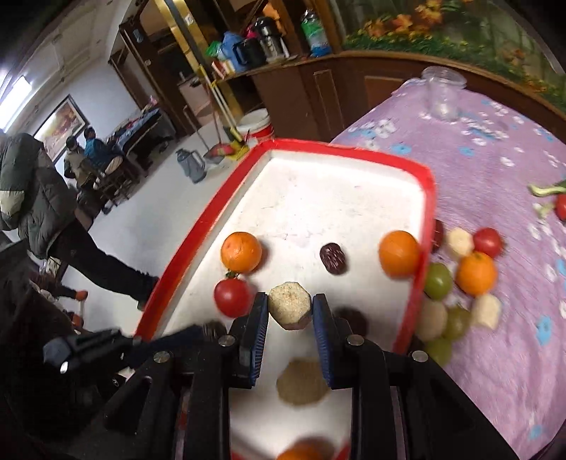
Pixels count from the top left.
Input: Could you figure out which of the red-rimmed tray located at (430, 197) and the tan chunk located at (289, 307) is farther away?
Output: the red-rimmed tray
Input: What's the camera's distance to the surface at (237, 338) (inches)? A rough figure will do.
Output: 3 in
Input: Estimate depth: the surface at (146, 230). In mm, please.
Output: 1786 mm
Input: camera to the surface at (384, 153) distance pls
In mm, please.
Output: 192 mm
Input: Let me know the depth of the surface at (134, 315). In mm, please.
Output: 1234 mm
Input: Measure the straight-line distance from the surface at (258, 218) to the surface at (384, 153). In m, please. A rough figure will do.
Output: 0.15 m
